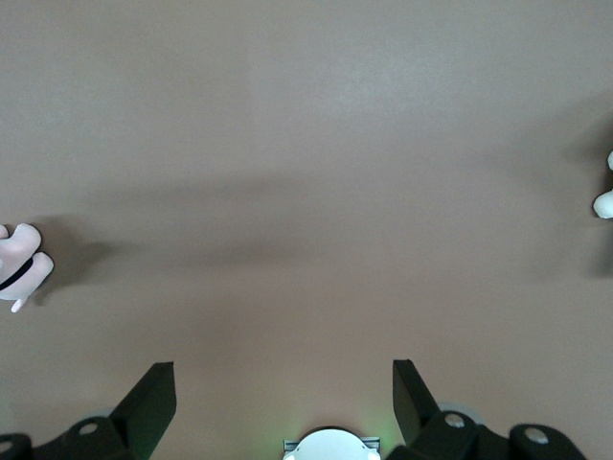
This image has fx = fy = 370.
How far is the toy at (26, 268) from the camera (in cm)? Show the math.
True size ≈ 12.9 cm
Edge pixels: (26, 224), (26, 300)
Size in the image = 300 - 224 = 76 px
Depth = focal length · true size / size in the image = 370 · 12.9 / 76 = 62.8 cm
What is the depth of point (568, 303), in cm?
62.5
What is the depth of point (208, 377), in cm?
68.1
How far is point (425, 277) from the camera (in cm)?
61.8
